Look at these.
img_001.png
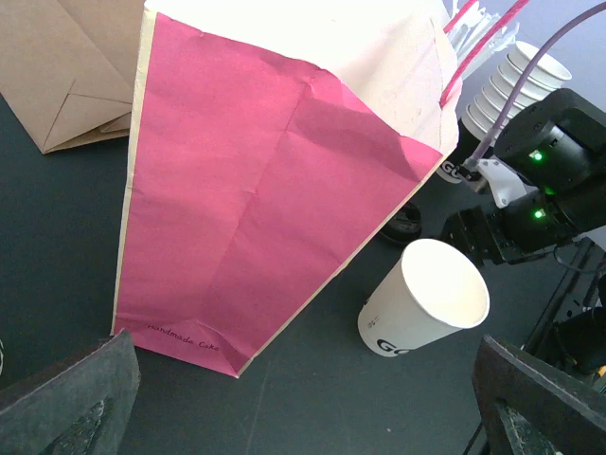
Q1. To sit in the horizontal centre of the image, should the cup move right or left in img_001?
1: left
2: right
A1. 1

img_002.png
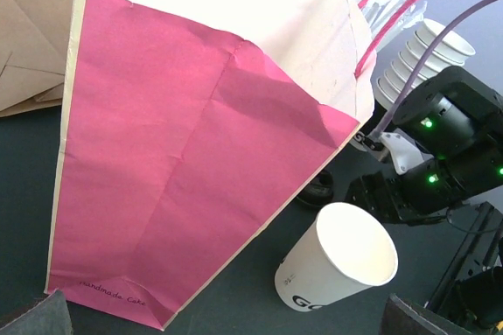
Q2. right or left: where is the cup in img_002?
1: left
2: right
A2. 2

